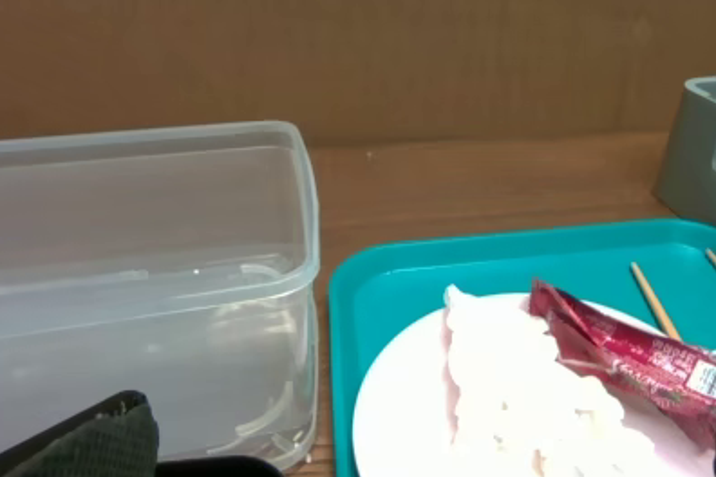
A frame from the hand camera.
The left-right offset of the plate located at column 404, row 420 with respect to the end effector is 1.6 cm to the left.
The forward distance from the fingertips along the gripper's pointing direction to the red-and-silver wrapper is 14.9 cm.
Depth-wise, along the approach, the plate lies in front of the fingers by 14.1 cm.
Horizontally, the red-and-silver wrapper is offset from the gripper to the right.
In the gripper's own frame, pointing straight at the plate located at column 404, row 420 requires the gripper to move down.
